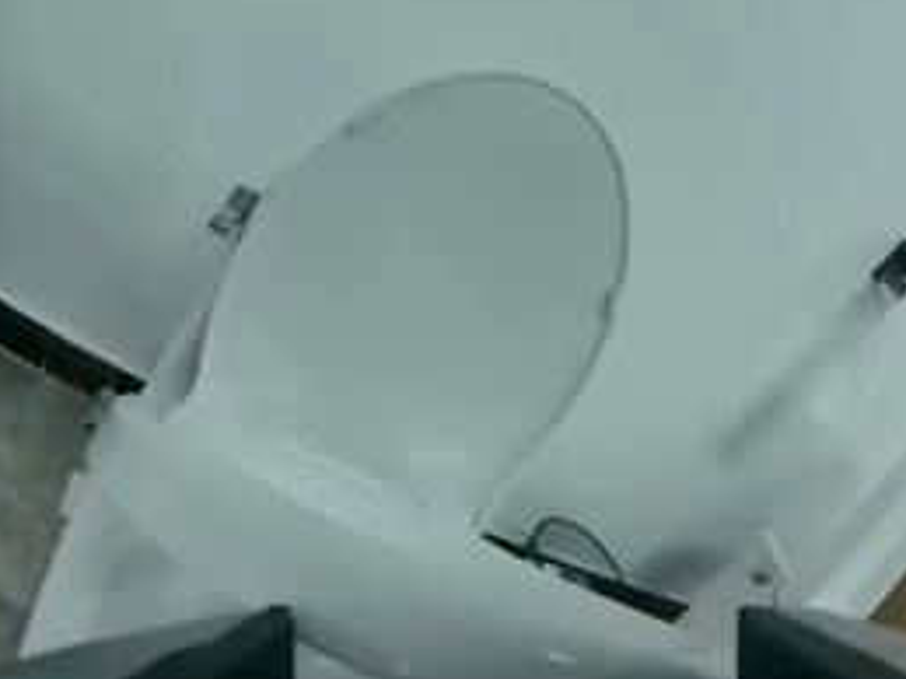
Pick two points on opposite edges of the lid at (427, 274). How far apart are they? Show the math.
Physical size ≈ 34.3 cm
Endpoints: (256, 211), (603, 340)
Size in the image = √((603 - 256)² + (340 - 211)²) = 370 px
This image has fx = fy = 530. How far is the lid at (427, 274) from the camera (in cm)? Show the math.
Distance = focal length · physical size / size in the image = 530 · 34.3 / 370 = 49.1 cm
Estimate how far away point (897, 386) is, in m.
1.087
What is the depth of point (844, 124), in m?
0.729
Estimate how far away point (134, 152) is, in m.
0.599
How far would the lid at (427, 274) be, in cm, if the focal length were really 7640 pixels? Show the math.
Distance = focal length · physical size / size in the image = 7640 · 34.3 / 370 = 708.2 cm
